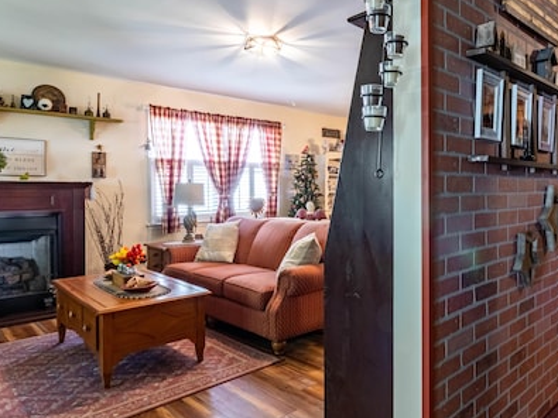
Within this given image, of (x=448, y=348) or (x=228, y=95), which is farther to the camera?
(x=228, y=95)

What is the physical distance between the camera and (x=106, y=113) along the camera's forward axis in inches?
196

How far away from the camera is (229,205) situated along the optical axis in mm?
5917

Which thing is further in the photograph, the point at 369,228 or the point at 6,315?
the point at 6,315

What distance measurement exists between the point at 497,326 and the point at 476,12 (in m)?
1.24

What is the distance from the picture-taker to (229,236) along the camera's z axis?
176 inches

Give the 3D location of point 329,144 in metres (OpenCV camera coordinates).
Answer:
(0.87, -1.06, 7.11)

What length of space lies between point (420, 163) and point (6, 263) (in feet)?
14.6

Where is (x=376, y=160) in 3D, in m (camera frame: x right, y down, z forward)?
(0.36, -0.18, 1.56)

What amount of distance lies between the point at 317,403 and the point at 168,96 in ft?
13.8

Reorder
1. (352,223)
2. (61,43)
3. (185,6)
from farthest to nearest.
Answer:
(61,43) > (185,6) > (352,223)

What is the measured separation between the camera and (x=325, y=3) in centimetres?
288

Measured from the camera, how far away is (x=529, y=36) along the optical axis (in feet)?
6.36

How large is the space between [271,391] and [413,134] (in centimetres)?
183

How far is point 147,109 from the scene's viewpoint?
5.28 meters

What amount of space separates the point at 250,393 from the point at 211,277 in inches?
53.7

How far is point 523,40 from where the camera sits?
1.89m

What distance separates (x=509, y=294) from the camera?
1718mm

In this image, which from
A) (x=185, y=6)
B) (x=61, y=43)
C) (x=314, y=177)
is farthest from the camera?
(x=314, y=177)

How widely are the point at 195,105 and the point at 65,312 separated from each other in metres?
3.12

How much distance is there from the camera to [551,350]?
80.6 inches

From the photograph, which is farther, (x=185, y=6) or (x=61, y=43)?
(x=61, y=43)

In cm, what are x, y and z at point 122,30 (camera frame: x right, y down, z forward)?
(-117, -137, 350)
